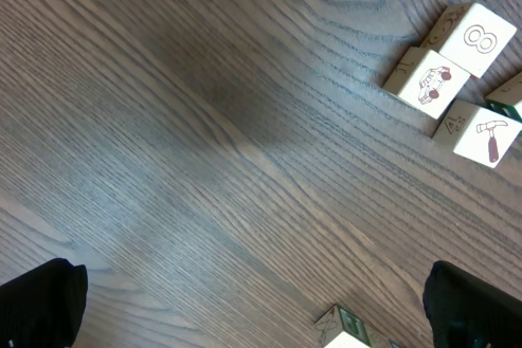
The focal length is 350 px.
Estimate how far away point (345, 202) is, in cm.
25.7
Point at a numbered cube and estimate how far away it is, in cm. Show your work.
Pixel: (471, 34)
Opposite edges: (440, 18), (497, 55)
Apparent span = √((497 − 440)² + (55 − 18)²) = 68 px
Real span ≈ 3.8 cm
Depth = focal length × real span / apparent span = 350 × 3.8 / 68 = 19.6 cm
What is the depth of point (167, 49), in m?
0.224
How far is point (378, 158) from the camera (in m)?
0.244
